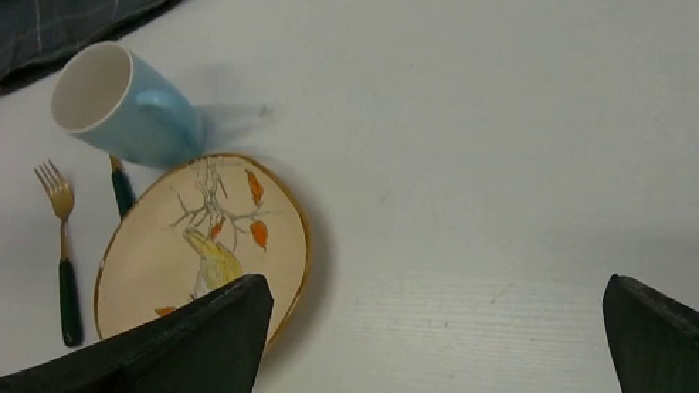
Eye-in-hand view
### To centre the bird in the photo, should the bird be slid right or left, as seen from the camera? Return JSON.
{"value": "right"}

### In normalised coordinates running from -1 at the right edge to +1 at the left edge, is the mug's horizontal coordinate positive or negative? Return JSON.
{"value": "positive"}

